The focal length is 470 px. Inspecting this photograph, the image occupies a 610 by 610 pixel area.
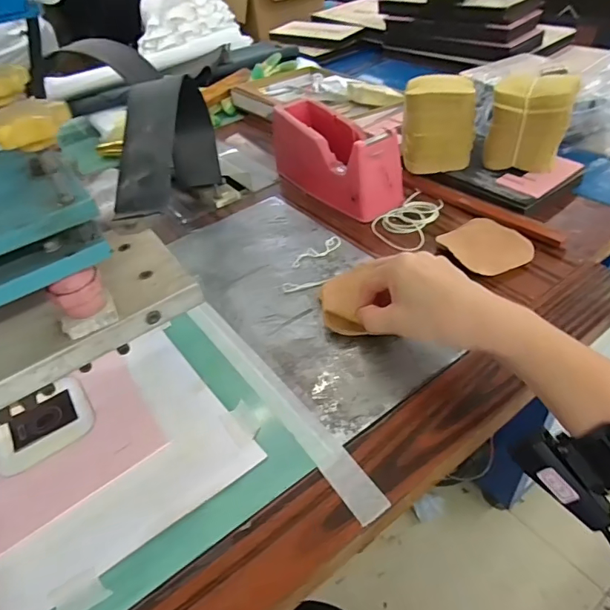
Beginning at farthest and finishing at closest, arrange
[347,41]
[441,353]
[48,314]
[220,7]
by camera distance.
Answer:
[220,7]
[347,41]
[441,353]
[48,314]

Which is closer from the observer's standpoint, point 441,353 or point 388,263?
point 388,263

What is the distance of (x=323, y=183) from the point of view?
1.922 ft

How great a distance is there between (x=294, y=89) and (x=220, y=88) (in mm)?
138

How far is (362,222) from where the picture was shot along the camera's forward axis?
0.563m

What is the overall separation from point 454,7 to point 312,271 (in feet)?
2.196

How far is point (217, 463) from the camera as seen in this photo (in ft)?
1.148

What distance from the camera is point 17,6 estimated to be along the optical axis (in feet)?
1.357

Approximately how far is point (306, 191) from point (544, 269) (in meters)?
0.307

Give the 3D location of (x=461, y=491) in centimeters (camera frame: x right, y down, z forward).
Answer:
(35.6, 42.5, 106.7)

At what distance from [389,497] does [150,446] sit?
0.185 meters

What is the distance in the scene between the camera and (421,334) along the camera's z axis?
1.138 ft

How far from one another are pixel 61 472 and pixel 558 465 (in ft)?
1.193

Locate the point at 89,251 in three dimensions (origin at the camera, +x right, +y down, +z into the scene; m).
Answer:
(-0.130, -0.032, 0.282)

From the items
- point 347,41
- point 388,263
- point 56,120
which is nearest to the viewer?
point 56,120

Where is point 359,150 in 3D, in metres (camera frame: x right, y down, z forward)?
(0.060, -0.171, 0.517)

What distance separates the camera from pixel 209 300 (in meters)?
0.491

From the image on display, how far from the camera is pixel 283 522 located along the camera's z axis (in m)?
0.315

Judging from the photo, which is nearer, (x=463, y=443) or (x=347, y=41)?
(x=463, y=443)

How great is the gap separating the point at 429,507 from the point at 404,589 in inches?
6.76

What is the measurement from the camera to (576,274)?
17.88 inches

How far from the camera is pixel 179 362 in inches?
16.86

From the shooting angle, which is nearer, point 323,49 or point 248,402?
point 248,402
